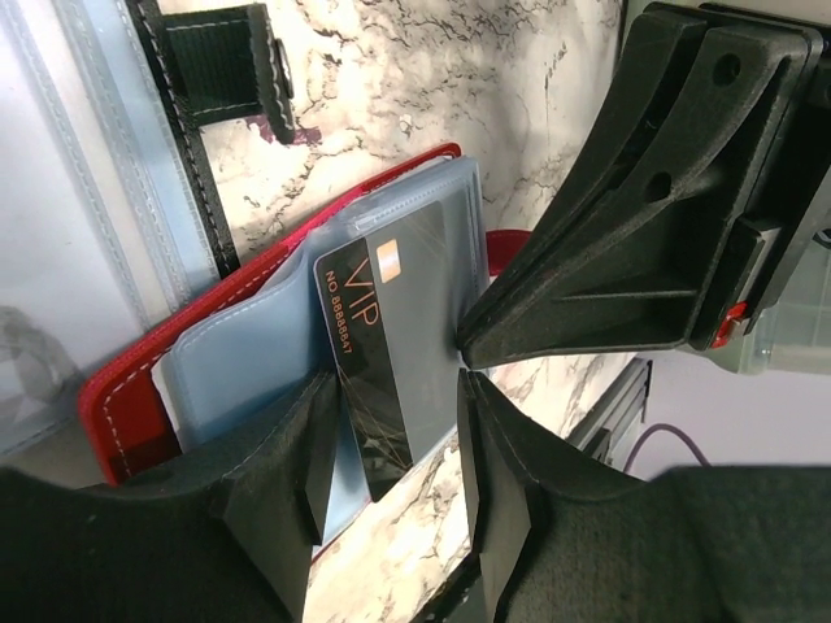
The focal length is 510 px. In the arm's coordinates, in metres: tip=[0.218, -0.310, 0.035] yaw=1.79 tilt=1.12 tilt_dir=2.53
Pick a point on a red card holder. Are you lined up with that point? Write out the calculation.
Red card holder: pixel (125, 421)
Where the gripper would land, going straight down: (378, 377)
Offset right in the image: about -0.075 m
Offset up in the image: about 0.015 m (measured parallel to the ground, though from here the point appears below the landing spot)
Image right, in the arm's axes = (cos(yaw), sin(yaw)) = (cos(1.79), sin(1.79)) = (-0.217, 0.976)
Image up, in the arm's axes = (-sin(yaw), cos(yaw)) = (-0.976, -0.217)
Move = offset right * image right + offset up * image up = -0.075 * (-0.217, 0.976) + 0.015 * (-0.976, -0.217) = (0.002, -0.076) m
New position = tip + move = (0.218, -0.310) + (0.002, -0.076) = (0.220, -0.386) m
Length of the move = sqrt(0.002^2 + (-0.076)^2) = 0.076 m
Lined up (within 0.02 m)? 0.076 >= 0.02, so no
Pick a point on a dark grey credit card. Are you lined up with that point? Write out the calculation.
Dark grey credit card: pixel (384, 286)
Where the gripper would land, going straight down: (378, 377)
Offset right in the image: about 0.002 m
Offset up in the image: about 0.028 m
Image right, in the arm's axes = (cos(yaw), sin(yaw)) = (cos(1.79), sin(1.79)) = (-0.217, 0.976)
Image up, in the arm's axes = (-sin(yaw), cos(yaw)) = (-0.976, -0.217)
Move = offset right * image right + offset up * image up = 0.002 * (-0.217, 0.976) + 0.028 * (-0.976, -0.217) = (-0.028, -0.004) m
New position = tip + move = (0.218, -0.310) + (-0.028, -0.004) = (0.190, -0.314) m
Length of the move = sqrt((-0.028)^2 + (-0.004)^2) = 0.028 m
Lined up (within 0.02 m)? 0.028 >= 0.02, so no
